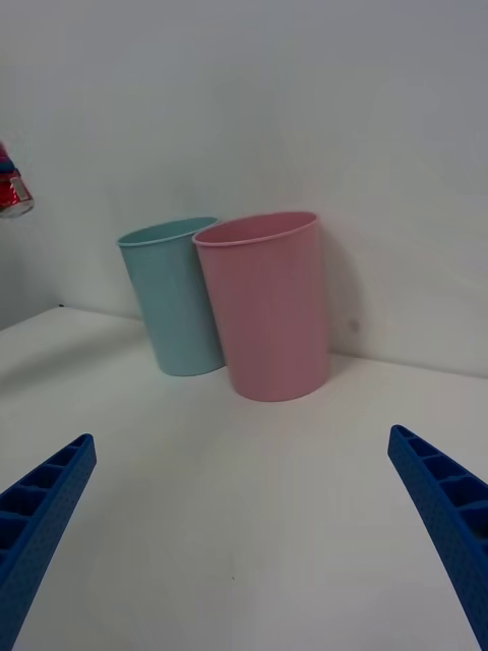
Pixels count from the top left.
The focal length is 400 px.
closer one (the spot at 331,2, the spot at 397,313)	spot at 331,2
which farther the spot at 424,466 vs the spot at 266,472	spot at 266,472
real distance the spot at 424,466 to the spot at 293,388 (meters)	0.412
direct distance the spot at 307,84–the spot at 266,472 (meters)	0.458
